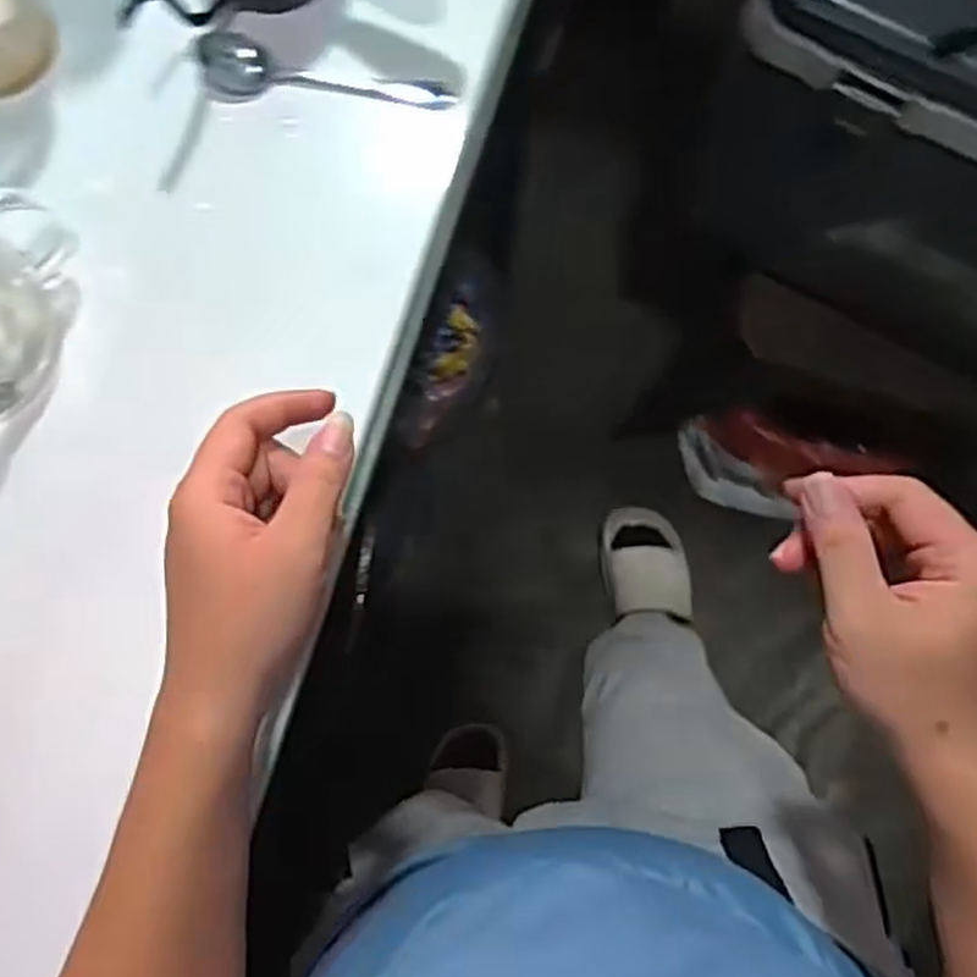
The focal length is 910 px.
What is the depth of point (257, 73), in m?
0.473
